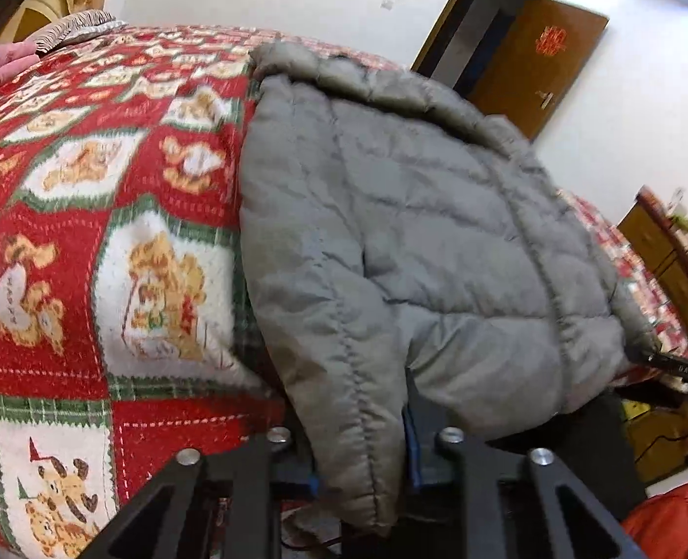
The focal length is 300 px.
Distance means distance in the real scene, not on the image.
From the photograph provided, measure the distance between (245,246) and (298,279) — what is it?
0.096 ft

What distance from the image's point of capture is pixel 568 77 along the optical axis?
1.423 metres

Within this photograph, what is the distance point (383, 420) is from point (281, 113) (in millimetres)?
186

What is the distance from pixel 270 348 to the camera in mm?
96

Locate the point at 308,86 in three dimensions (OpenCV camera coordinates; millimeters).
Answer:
(-37, -188, 249)

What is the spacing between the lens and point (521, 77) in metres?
1.862

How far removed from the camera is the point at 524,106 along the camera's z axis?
6.262 feet

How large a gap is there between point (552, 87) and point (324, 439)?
272.9 centimetres

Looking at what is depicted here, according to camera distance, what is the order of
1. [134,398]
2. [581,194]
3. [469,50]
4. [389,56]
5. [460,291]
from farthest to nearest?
1. [469,50]
2. [389,56]
3. [581,194]
4. [460,291]
5. [134,398]

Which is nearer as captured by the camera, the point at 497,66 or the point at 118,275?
the point at 118,275

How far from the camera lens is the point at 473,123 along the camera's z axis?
0.319 m

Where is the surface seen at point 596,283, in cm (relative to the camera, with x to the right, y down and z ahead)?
(29.4, 0.0, 26.3)

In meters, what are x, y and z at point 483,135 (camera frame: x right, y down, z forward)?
(0.174, -0.187, 0.324)

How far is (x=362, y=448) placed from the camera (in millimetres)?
76

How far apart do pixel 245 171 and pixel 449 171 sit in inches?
7.62

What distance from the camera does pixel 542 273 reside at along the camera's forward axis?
0.226 metres

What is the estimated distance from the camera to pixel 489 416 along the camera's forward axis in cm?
13.2

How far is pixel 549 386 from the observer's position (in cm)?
15.6

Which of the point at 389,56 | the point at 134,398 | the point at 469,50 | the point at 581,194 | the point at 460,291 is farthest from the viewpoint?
the point at 469,50

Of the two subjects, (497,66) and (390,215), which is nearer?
(390,215)

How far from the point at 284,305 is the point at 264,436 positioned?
0.043 meters

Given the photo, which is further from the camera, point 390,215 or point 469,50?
point 469,50

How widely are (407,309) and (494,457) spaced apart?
8.2cm
